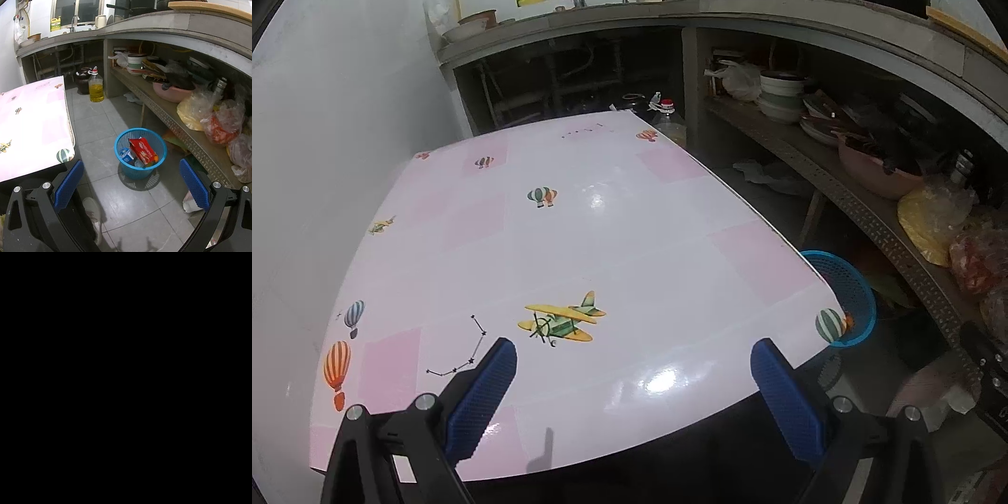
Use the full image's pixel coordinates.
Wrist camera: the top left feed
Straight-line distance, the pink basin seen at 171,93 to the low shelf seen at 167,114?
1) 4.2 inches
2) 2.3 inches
1
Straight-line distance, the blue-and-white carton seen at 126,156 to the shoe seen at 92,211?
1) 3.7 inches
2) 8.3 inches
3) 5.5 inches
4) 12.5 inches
4
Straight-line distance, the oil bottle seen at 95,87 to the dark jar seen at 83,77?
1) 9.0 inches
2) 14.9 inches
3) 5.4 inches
1
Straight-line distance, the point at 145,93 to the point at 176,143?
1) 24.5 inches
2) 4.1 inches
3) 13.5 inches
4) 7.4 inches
3
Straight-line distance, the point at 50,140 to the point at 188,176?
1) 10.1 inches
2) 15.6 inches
1
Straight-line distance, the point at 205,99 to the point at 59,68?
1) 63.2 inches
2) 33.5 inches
1
